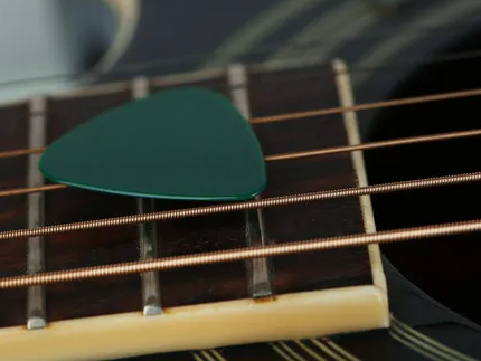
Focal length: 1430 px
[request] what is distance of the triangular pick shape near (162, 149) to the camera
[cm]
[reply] 19.4 cm
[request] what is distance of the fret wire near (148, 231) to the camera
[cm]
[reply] 18.7 cm
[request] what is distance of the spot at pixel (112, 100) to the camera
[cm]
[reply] 21.3 cm
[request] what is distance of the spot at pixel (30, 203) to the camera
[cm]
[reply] 19.4 cm
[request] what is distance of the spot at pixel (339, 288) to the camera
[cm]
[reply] 18.0 cm
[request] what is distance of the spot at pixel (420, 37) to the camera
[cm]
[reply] 22.3 cm
